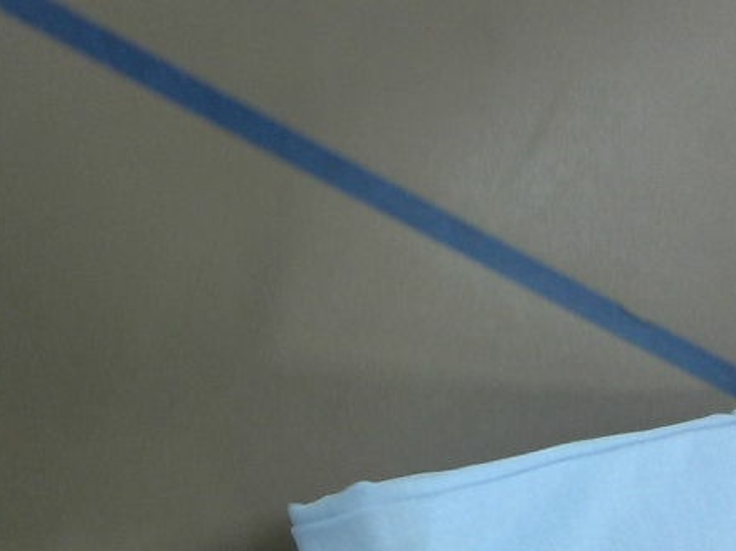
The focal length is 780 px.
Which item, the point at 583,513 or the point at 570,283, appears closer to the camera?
the point at 583,513

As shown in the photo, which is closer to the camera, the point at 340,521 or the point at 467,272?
the point at 340,521

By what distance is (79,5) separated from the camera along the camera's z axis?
0.680ft

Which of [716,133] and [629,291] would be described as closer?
[629,291]

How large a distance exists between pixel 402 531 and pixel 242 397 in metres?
0.052

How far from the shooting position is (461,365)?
0.226 metres

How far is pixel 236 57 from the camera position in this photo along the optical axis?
22.1 cm

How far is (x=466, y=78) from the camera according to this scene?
0.815ft

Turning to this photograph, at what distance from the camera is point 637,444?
229 millimetres

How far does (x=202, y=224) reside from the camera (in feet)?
0.677

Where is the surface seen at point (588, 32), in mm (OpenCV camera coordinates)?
(74, -82, 272)

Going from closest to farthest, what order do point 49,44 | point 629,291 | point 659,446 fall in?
point 49,44
point 659,446
point 629,291

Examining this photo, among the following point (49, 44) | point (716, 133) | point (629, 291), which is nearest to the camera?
point (49, 44)

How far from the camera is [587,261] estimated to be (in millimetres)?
251

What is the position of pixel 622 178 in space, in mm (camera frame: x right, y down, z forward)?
(83, -32, 263)

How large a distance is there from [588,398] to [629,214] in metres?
0.063

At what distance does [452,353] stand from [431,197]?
0.153 ft

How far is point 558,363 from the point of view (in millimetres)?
238

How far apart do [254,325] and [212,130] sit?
2.18 inches

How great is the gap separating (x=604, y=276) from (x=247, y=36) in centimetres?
13.2

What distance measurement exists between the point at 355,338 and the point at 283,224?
37 mm

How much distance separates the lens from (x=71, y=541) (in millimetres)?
178

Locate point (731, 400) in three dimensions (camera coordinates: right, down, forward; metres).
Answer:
(0.115, 0.040, 0.259)
